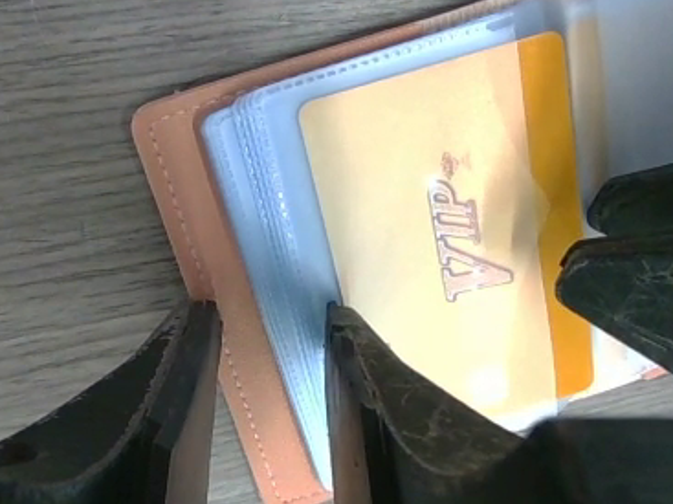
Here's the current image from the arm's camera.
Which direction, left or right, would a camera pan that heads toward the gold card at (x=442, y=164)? right
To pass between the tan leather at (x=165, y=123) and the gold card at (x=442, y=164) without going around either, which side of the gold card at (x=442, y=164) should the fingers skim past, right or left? left
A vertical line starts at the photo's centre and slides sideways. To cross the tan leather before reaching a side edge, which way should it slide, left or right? left
